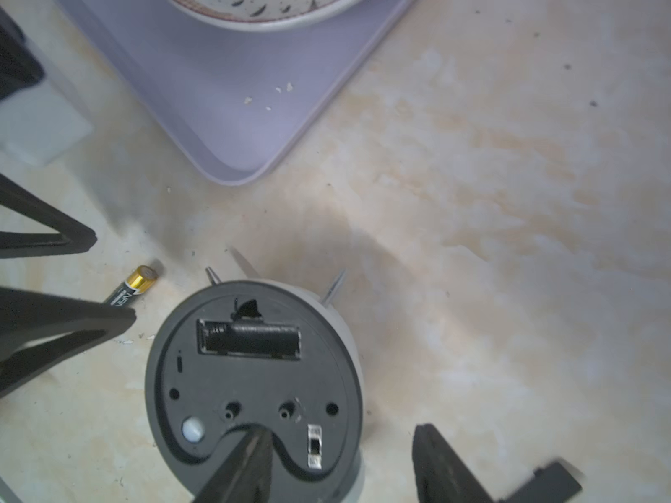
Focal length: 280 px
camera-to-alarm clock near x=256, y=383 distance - 14 centimeters
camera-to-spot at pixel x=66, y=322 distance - 11 centimeters
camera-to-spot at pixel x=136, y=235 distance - 22 centimeters
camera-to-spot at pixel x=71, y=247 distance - 18 centimeters
